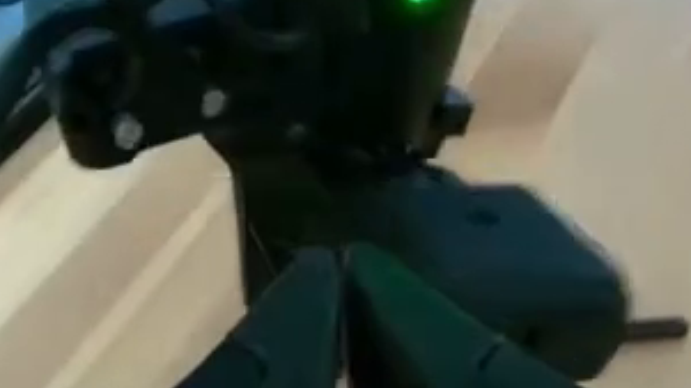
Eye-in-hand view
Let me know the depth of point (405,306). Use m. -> Close to 0.086 meters.
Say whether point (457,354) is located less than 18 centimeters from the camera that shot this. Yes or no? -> Yes
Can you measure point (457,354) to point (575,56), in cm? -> They're about 35.7 centimeters apart.
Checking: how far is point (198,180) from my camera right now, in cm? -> 39.0 centimeters from the camera.
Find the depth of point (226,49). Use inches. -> It's 6.4 inches away.
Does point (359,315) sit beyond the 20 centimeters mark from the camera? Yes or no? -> No
